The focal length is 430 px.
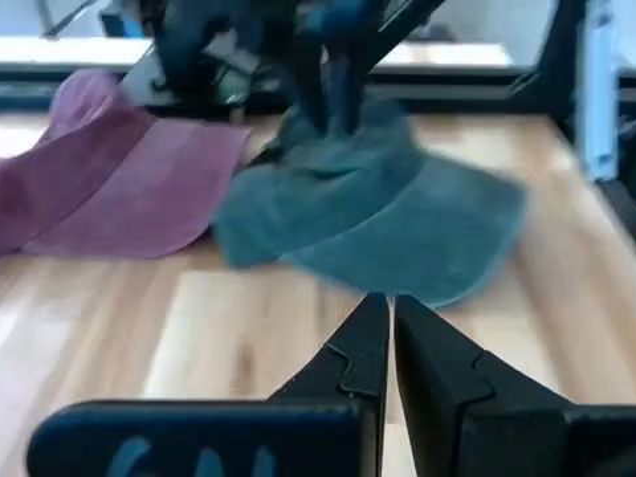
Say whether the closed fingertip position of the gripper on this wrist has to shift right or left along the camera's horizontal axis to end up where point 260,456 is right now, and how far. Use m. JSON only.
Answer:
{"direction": "left", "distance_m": 0.026}

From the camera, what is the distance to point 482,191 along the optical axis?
0.285 metres

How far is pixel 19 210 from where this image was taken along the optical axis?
0.294 meters

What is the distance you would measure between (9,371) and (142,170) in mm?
141

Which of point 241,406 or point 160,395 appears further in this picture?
point 160,395

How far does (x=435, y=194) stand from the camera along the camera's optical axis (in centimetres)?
28.4

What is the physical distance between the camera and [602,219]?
32.4cm

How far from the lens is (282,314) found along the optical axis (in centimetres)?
26.9

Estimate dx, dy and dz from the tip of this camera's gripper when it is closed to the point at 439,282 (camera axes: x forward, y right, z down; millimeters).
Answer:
(158, 56, 8)

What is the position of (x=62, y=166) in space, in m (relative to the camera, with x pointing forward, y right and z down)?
(0.293, -0.164, -0.047)

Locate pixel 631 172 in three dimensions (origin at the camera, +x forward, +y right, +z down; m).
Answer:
(0.490, 0.386, -0.081)

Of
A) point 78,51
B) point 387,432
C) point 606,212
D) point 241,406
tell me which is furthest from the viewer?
point 78,51

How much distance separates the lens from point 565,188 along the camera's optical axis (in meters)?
0.355

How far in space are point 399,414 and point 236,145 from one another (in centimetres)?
22.1

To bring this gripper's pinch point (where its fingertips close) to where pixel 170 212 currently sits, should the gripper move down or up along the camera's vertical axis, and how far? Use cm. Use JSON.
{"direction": "up", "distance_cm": 3.8}

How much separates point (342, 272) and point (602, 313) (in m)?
0.170

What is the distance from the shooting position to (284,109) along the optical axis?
43.8 cm

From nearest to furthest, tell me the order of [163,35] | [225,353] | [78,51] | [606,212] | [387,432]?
[387,432] < [225,353] < [606,212] < [163,35] < [78,51]

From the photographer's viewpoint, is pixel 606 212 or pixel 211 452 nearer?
pixel 211 452

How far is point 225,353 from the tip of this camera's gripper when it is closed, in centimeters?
16.7

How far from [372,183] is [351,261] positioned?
2.13 inches

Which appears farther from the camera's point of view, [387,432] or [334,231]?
[334,231]

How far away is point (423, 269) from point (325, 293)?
6.5 cm

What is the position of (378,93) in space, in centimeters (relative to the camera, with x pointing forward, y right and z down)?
(45.7, 6.5, -15.5)

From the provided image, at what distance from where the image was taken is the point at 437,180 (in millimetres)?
291

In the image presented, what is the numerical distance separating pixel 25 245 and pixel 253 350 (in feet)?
0.589

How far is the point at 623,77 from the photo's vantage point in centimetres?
46.3
